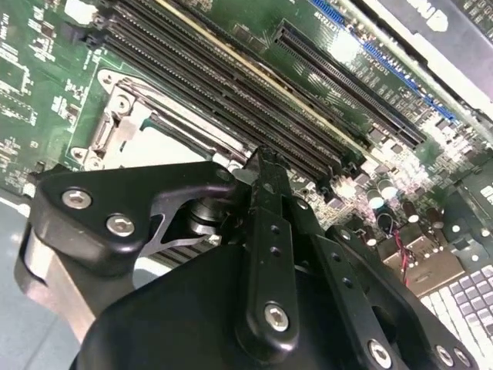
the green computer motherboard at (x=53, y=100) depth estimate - 166 millimeters.
